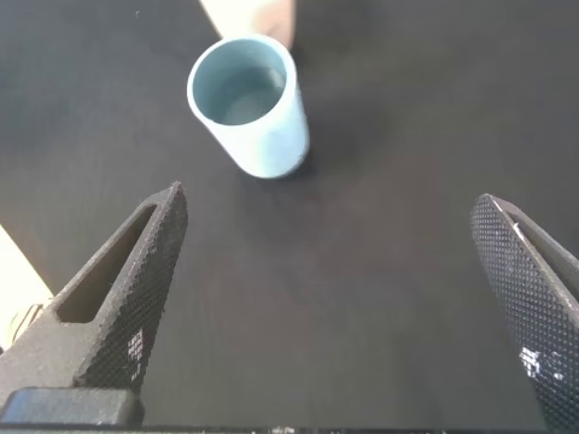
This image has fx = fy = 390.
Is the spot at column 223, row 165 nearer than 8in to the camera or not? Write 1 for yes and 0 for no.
0
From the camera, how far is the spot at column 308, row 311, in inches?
The camera is 12.0in from the spot at column 308, row 311.
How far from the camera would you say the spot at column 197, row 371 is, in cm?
Somewhere near 30.7cm.
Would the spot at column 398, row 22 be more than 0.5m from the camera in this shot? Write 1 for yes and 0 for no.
0
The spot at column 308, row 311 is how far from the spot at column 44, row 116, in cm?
I get 33.6cm.
